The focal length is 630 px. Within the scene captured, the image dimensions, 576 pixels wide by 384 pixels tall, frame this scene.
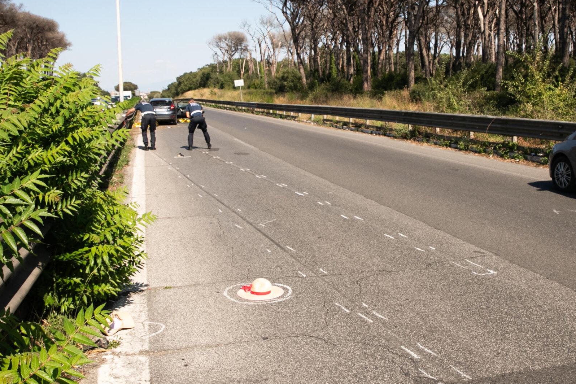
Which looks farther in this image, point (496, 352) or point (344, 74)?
point (344, 74)

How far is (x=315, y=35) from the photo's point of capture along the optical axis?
6867 cm

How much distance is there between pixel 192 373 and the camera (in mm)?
4446

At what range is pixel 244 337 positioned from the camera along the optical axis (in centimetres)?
501

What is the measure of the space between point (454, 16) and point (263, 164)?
61.1 meters

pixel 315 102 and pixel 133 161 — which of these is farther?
pixel 315 102

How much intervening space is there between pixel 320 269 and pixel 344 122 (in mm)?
23142

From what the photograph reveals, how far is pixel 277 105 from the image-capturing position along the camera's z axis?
4161 cm

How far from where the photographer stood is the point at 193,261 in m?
7.25

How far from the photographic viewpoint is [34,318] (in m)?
4.88

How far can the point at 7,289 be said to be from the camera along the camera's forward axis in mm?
3984

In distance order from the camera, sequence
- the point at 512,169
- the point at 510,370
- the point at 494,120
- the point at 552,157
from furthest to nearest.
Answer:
the point at 494,120 → the point at 512,169 → the point at 552,157 → the point at 510,370

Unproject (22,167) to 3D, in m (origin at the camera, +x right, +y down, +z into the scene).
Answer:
(-1.61, -0.15, 3.99)

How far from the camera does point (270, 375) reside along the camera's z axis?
433 cm

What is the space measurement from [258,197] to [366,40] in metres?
34.8

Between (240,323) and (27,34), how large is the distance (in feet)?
225

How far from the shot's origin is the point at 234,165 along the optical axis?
15.6 meters

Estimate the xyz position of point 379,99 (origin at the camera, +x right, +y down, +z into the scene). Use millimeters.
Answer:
(5477, -5513, 37349)

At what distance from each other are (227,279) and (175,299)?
2.19 feet

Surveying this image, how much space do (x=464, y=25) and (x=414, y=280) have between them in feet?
149

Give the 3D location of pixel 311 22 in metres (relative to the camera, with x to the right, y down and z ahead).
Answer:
(2.21, -16.07, 59.17)

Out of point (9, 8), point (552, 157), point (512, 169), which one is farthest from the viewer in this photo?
point (9, 8)

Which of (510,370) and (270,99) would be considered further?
(270,99)
